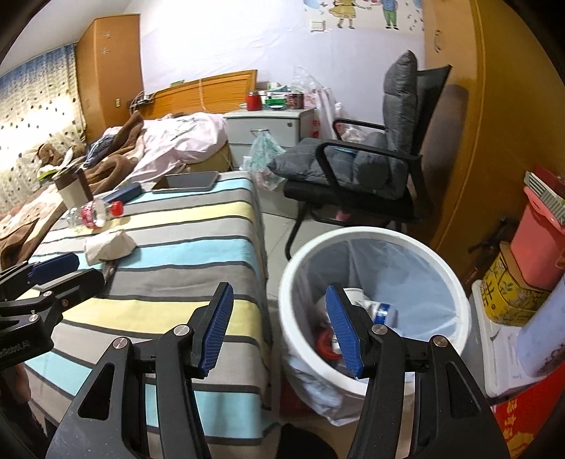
depth from camera for the surface at (176, 268)
=> Looks like 0.259 metres.
delta depth the surface at (350, 233) vs the surface at (212, 377)?
=> Roughly 0.144 metres farther from the camera.
What is the distance between the camera and the surface at (171, 69)?
=> The depth is 1.325 metres.
